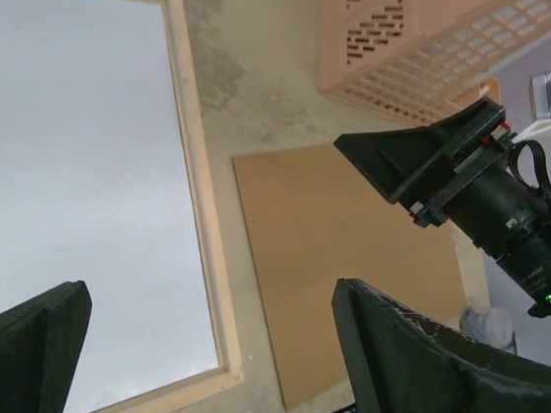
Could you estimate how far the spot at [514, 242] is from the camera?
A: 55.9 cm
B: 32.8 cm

B: 32.8 cm

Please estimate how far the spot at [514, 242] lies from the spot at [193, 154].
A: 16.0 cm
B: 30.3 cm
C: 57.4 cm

B: 30.3 cm

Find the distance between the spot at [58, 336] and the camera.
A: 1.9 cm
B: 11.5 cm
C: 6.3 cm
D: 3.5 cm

B: 11.5 cm

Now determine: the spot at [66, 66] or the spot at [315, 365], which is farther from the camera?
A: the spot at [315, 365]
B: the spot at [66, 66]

A: the spot at [315, 365]

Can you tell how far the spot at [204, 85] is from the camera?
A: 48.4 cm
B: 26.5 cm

A: 48.4 cm

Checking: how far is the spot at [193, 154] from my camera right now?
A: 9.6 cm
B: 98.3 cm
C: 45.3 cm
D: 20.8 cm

C: 45.3 cm

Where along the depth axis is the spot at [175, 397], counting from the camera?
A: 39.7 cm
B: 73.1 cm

A: 39.7 cm

